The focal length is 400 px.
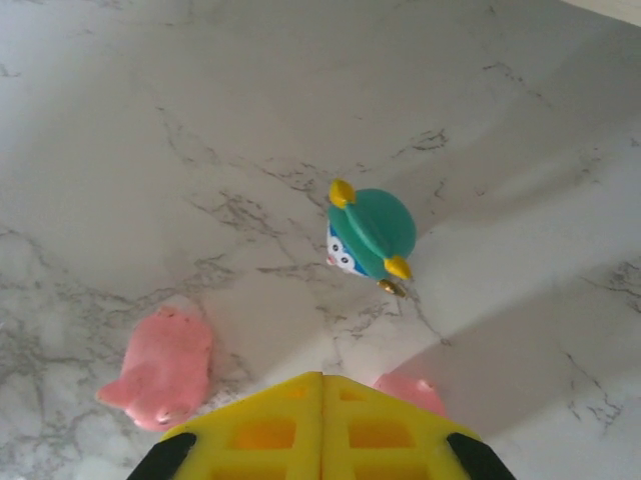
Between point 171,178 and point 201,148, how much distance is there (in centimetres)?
1.8

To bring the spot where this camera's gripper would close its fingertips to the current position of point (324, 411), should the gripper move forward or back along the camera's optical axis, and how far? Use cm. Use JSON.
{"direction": "back", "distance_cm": 2.2}

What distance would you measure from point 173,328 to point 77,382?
6.7cm

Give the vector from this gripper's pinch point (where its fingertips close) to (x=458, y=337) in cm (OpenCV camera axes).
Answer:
(5.2, 0.0, 5.5)

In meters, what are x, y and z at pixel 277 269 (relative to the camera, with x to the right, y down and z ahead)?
(-0.017, 0.011, 0.160)

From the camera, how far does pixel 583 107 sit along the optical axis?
14.6 cm

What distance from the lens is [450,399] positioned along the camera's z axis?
0.148 meters

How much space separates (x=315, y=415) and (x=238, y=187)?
0.114m

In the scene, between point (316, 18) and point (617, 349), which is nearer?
point (617, 349)

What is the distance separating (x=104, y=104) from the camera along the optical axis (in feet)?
0.575

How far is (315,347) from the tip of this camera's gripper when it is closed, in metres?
0.063

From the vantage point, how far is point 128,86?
174 millimetres

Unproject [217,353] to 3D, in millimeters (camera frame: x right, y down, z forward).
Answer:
(-42, 45, 162)

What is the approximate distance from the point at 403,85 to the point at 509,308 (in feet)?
0.314

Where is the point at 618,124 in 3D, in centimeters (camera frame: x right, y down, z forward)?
(11.0, -4.4, 14.4)

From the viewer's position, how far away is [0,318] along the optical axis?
6.98 inches

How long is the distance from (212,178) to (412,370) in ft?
0.367

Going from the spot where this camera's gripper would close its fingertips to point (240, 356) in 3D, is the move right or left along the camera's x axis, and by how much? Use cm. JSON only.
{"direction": "left", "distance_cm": 3.3}

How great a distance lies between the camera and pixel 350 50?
16.0cm

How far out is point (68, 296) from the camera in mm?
173

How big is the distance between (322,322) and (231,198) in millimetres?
63

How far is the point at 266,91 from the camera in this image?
0.540 ft

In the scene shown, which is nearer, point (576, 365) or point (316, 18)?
point (576, 365)

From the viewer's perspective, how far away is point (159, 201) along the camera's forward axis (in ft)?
0.555
